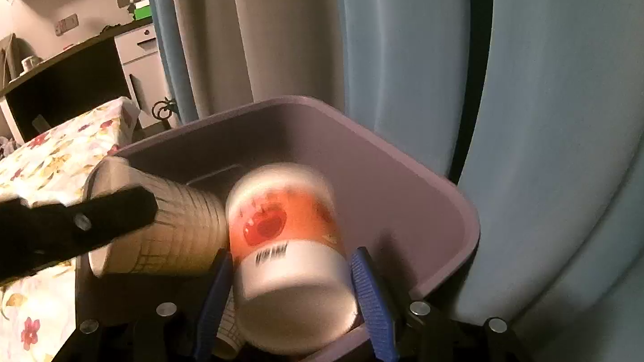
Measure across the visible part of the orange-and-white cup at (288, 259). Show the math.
True span ≈ 4.5 cm
Opposite edges: (234, 264), (344, 254)
Span in pixels = √((344 - 234)² + (264 - 254)²) = 110 px
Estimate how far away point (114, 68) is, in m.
1.066
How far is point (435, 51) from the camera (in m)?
0.132
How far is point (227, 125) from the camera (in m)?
0.265
